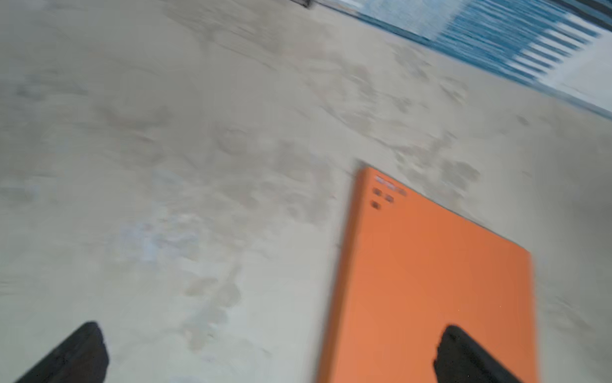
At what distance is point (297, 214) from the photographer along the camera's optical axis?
1.135ft

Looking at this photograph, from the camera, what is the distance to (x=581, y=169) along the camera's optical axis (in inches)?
21.53

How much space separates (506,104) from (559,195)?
0.142 m

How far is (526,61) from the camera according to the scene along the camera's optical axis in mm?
560

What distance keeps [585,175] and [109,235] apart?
0.656 meters

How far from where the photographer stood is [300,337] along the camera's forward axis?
31.2 cm

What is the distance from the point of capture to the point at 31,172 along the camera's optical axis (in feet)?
0.868

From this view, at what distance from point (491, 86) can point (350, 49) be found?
249mm

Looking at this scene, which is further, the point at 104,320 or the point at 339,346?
the point at 339,346

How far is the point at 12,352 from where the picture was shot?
0.763ft

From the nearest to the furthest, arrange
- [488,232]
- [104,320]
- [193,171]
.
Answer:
[104,320] < [193,171] < [488,232]

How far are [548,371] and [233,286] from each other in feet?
1.167

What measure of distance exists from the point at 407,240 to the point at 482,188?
0.152 metres

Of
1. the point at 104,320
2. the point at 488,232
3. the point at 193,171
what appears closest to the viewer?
the point at 104,320

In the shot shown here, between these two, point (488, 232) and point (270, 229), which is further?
point (488, 232)

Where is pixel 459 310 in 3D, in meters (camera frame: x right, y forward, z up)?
(0.160, 0.380, -0.115)

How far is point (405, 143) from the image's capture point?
1.411 feet

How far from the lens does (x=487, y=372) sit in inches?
3.26

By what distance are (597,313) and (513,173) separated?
180mm

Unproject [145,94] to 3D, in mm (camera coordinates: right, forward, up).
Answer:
(-165, 320, 93)

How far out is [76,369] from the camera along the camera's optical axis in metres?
0.083

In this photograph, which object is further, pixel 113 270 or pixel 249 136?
pixel 249 136

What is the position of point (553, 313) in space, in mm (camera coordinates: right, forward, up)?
(287, 432, -130)
